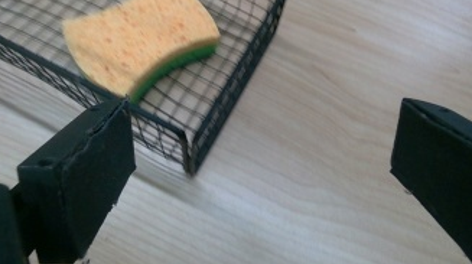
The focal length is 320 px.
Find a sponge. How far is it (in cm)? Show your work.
Location: (152, 33)
Opposite edges: (83, 72), (197, 0)
Size in the image = sqrt((197 - 83)^2 + (72 - 0)^2) = 135 px
Physical size ≈ 9.8 cm
Depth = focal length * physical size / size in the image = 320 * 9.8 / 135 = 23.2 cm
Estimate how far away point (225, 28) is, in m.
0.271
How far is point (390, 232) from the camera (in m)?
0.204
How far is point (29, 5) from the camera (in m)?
0.260
